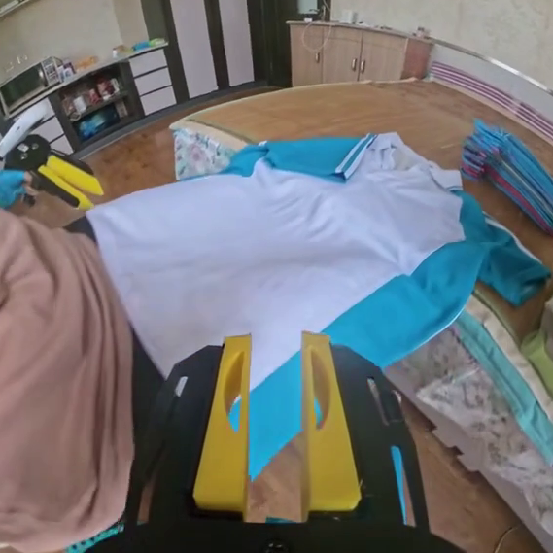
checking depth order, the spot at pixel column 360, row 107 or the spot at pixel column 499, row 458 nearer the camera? the spot at pixel column 499, row 458
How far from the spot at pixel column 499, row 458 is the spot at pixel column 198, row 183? 98.5 centimeters
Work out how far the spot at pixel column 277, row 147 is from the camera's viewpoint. 70.5 centimeters
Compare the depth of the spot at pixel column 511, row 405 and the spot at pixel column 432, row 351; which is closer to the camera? the spot at pixel column 511, row 405
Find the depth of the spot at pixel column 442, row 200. 57.8 centimeters
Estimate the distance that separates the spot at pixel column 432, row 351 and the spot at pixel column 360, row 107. 107.7 centimeters
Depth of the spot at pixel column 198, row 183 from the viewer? 57.9 centimeters
